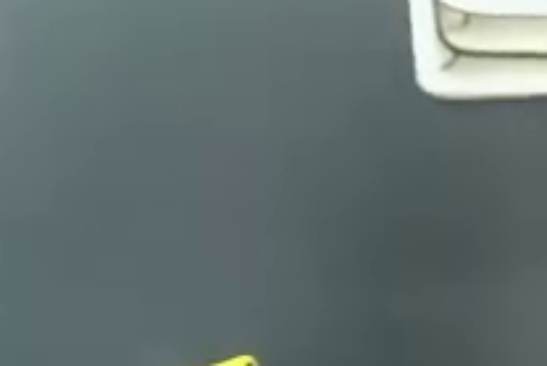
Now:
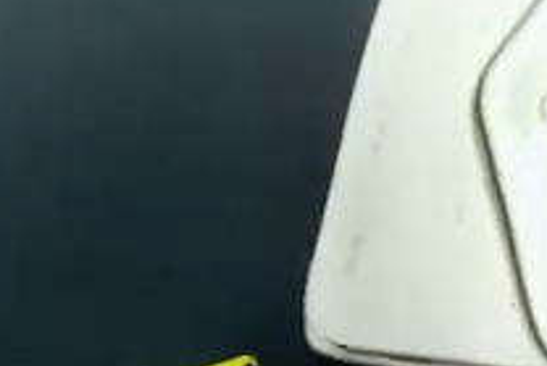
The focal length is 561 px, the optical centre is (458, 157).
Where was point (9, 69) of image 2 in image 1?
[25, 79]
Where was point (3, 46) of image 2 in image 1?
[21, 58]
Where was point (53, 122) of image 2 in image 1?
[69, 124]
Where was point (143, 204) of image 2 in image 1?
[158, 198]
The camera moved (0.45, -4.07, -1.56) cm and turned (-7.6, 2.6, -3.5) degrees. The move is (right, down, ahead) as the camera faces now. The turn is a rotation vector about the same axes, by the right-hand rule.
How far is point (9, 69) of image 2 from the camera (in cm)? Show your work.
Same point in image 1: (25, 79)
Lens distortion: too large to triangulate
Depth by eye ~ 23.8 cm
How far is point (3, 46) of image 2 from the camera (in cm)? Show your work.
Same point in image 1: (21, 58)
Lens distortion: too large to triangulate
Depth by eye ~ 24.3 cm
